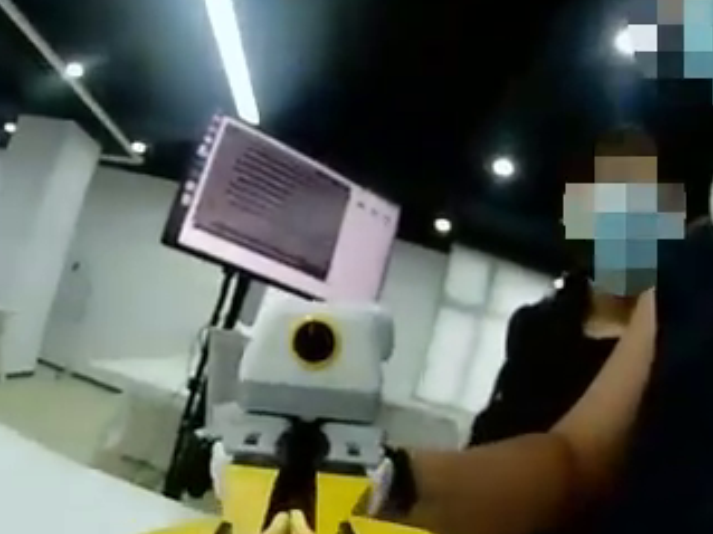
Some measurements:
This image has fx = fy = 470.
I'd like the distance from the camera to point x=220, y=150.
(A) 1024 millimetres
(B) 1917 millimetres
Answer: (A) 1024 millimetres
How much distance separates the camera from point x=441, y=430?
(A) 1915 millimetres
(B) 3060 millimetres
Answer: (B) 3060 millimetres
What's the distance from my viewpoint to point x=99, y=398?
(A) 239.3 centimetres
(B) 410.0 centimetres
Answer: (B) 410.0 centimetres
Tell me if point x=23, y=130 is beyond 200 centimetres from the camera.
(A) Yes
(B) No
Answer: (A) Yes
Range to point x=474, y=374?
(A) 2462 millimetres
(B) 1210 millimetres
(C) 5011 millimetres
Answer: (C) 5011 millimetres
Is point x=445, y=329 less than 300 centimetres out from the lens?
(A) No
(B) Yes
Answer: (A) No
